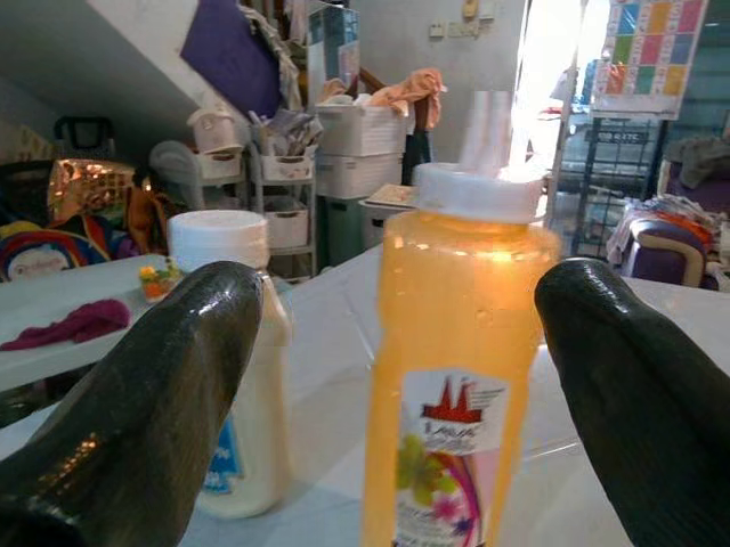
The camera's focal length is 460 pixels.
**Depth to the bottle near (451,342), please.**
approx. 5.4 inches

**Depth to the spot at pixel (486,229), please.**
approx. 5.3 inches

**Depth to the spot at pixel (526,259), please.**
approx. 5.0 inches

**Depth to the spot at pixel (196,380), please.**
approx. 2.6 inches

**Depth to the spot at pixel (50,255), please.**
approx. 52.8 inches

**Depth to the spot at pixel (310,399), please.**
approx. 11.8 inches

